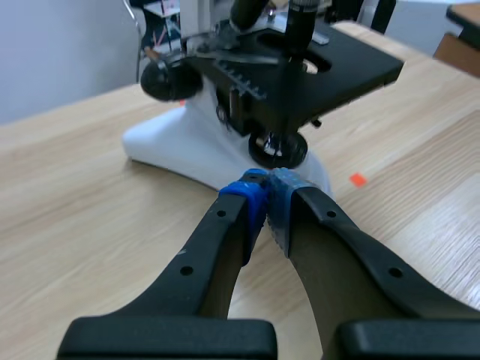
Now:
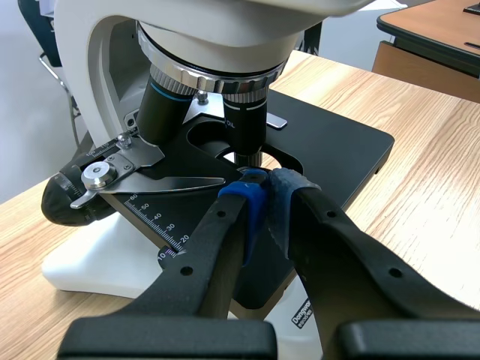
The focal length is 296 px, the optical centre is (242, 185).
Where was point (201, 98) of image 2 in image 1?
[270, 17]
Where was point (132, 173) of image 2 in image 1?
[218, 49]
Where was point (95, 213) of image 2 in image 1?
[176, 92]
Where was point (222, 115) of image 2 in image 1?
[283, 30]
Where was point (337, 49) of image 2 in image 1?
[403, 38]
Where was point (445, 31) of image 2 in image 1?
out of view
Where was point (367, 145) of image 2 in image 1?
[381, 65]
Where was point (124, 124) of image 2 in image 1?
[213, 27]
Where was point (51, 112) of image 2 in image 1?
[120, 49]
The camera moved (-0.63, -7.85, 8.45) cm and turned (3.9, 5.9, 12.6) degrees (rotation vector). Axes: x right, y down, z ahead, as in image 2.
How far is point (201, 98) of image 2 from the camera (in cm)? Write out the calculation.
In image 1: (270, 17)
Lens distortion: small
Without the rotation = (270, 17) rotated by (-3.9, -5.9, -12.6) degrees = (205, 44)
Parallax in y = 44 - 98 = -54 px
Pixels from centre = 44 - 185 = -141 px
Depth = (focal length * move down - pixels from centre * move ahead) / parallax = (296 * (-7.85) - (-141) * 8.45) / (-54) = (-2323.6 - (-1191.45)) / (-54) = -1132.15 / (-54) = 21.0 cm
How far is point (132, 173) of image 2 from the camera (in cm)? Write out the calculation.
In image 1: (218, 49)
Lens distortion: small
Without the rotation = (218, 49) rotated by (-3.9, -5.9, -12.6) degrees = (161, 82)
Parallax in y = 82 - 173 = -91 px
Pixels from centre = 82 - 185 = -103 px
Depth = (focal length * move down - pixels from centre * move ahead) / parallax = (296 * (-7.85) - (-103) * 8.45) / (-91) = (-2323.6 - (-870.35)) / (-91) = -1453.25 / (-91) = 16.0 cm
